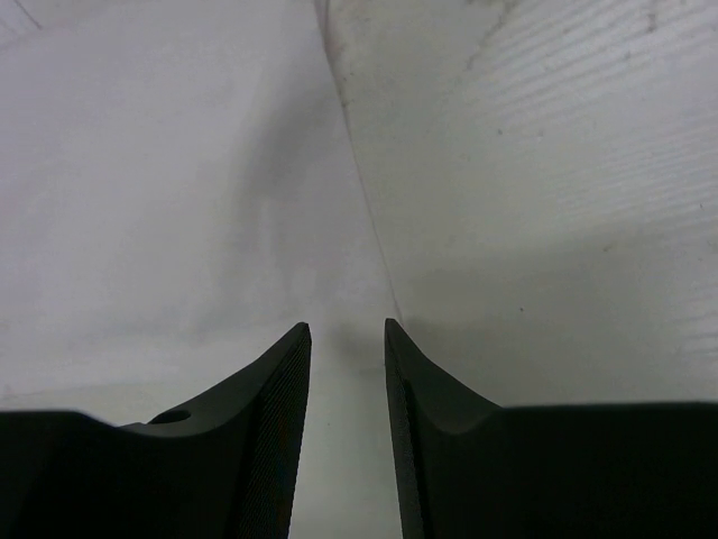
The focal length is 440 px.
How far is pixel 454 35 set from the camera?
13.8cm

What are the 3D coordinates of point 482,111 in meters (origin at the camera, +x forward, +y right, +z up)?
(0.139, 0.039, 0.051)

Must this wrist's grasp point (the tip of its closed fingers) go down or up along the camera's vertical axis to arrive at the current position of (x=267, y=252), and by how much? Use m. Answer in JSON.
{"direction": "up", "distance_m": 0.028}

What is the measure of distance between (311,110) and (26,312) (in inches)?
9.72

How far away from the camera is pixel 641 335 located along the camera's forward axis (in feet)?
0.435

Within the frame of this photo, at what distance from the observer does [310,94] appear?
6.47 inches

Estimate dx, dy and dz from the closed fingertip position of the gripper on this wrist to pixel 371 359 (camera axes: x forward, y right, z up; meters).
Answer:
(0.027, 0.009, -0.015)

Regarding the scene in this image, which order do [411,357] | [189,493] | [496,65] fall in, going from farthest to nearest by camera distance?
[496,65]
[411,357]
[189,493]

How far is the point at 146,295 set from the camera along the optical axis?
0.747ft

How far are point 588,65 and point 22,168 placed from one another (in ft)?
0.954

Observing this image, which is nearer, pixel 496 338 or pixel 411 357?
pixel 411 357

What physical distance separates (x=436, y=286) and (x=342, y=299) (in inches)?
1.54

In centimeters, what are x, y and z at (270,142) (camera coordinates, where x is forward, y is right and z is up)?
(17.6, -3.6, 5.2)

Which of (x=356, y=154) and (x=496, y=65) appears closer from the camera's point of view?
(x=496, y=65)

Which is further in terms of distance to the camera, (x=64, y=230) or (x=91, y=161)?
(x=64, y=230)

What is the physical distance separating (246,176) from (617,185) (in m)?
0.136

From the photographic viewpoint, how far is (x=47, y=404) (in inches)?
11.64

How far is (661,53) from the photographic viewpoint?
0.117 meters

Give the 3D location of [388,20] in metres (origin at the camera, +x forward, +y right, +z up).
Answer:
(0.146, 0.009, 0.084)

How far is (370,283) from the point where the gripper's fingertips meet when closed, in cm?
2.7

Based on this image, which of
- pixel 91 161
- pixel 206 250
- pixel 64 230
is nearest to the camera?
pixel 206 250

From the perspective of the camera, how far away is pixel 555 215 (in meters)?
0.136

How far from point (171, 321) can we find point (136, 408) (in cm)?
6.9

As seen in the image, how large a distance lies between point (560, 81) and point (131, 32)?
0.599 feet

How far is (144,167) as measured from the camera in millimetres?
210

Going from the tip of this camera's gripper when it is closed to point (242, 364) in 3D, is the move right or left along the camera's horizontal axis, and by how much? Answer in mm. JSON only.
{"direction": "left", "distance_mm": 51}

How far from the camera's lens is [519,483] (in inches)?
1.19
